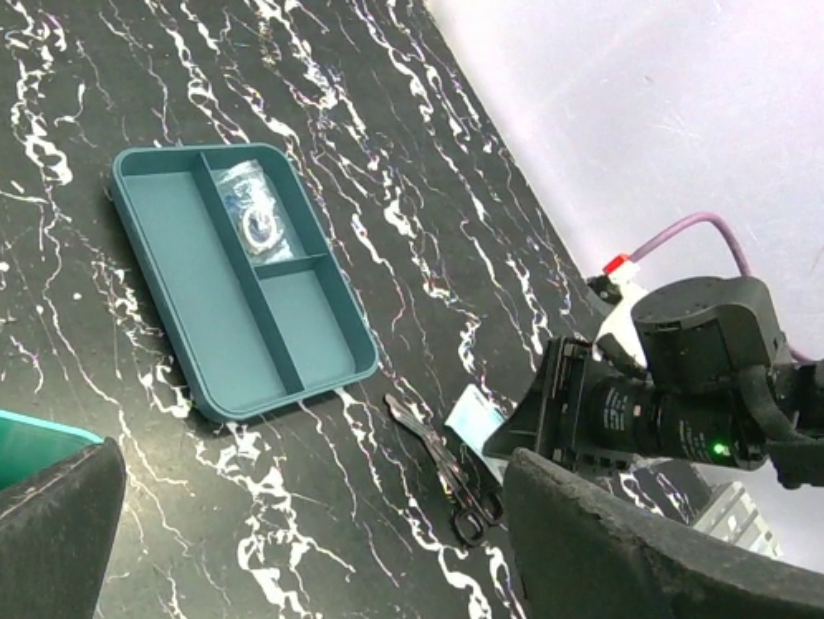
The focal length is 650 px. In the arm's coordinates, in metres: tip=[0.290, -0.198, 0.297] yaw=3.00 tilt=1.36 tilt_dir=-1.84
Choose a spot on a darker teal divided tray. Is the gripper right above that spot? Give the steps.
Darker teal divided tray: at (268, 336)
Where the gripper would land: (63, 597)
Offset right in the image ≈ 0.115 m
Offset up in the image ≈ 0.195 m
Image right, in the arm's axes = (cos(yaw), sin(yaw)) = (cos(3.00), sin(3.00)) = (-0.990, 0.141)
Image up, in the arm's axes = (-sin(yaw), cos(yaw)) = (-0.141, -0.990)
Move = offset right × image right + offset up × image up = 0.115 × (-0.990, 0.141) + 0.195 × (-0.141, -0.990) = (-0.141, -0.177) m
Target = tip + move = (0.290, -0.198) + (-0.141, -0.177) = (0.149, -0.375) m
Distance to move = √((-0.141)² + (-0.177)²) = 0.226 m
Lined up (within 0.02 m)? 0.226 ≥ 0.02, so no
